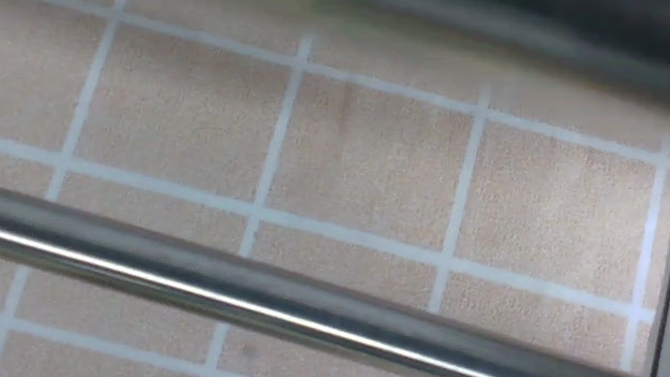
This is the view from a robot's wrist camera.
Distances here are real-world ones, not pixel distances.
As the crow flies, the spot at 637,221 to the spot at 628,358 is 0.03 m.
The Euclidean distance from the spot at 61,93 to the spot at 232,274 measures 0.06 m.
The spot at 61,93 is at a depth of 0.25 m.
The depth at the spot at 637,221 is 0.24 m.
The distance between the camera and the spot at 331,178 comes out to 0.24 m.
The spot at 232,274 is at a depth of 0.23 m.
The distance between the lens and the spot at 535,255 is 0.24 m.
